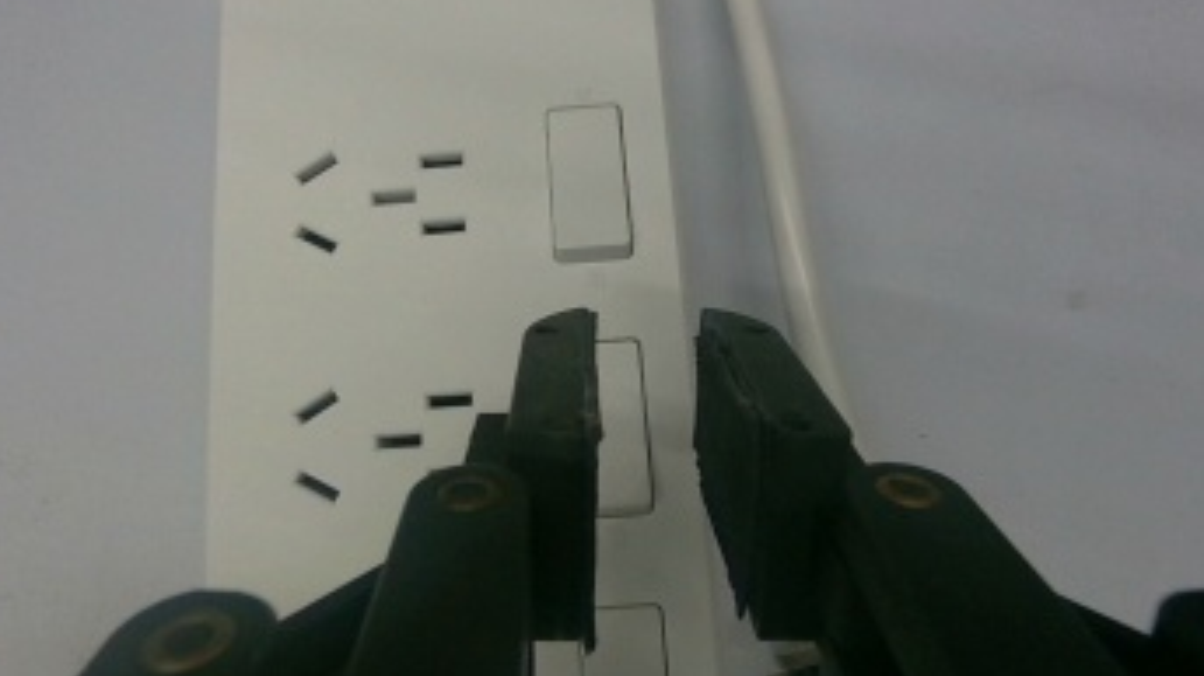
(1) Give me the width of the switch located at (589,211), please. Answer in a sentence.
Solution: To fit around the switch located at (589,211), the fingers should spread 1.3 cm.
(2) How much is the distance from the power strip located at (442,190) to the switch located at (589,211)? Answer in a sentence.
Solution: The distance separating the power strip located at (442,190) and the switch located at (589,211) is roughly 2.7 cm.
